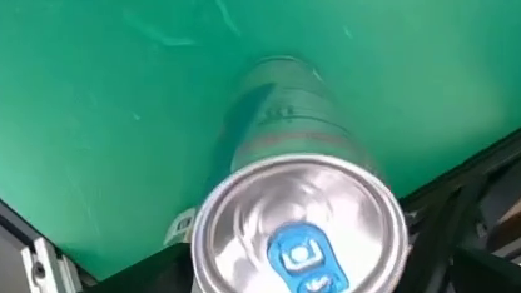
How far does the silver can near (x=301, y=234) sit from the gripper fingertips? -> Around 0.018 m.
